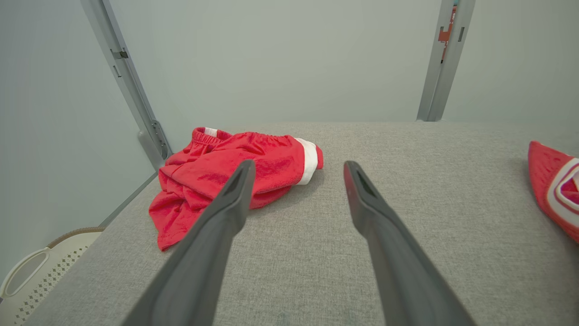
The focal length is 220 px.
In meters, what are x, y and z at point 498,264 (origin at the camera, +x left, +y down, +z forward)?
(-0.171, 0.088, 0.171)

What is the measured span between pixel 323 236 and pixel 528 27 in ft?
2.463

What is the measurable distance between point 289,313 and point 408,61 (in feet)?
2.179

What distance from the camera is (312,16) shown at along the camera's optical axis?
578mm

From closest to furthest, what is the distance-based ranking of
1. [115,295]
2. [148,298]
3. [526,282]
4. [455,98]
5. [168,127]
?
1. [148,298]
2. [526,282]
3. [115,295]
4. [455,98]
5. [168,127]

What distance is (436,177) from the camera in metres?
0.257

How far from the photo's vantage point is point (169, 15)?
63.2cm

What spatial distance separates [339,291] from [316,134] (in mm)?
258

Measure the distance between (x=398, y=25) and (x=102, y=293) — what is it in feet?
2.438

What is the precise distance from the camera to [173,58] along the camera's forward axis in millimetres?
704

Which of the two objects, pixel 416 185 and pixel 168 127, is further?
pixel 168 127

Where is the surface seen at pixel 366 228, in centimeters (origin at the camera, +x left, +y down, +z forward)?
(-2.8, 2.6, 8.0)

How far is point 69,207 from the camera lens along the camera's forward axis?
0.532 metres

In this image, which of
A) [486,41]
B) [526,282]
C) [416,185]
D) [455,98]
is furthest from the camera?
[455,98]

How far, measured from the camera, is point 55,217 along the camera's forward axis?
1.643 ft

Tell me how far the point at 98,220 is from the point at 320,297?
721 mm

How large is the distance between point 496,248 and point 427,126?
245mm

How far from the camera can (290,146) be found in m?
0.261

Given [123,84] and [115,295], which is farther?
[123,84]

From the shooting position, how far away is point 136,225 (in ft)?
0.842

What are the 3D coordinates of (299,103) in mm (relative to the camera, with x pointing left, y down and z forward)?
(-33, -173, 718)

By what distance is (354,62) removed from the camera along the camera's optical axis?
62.2cm
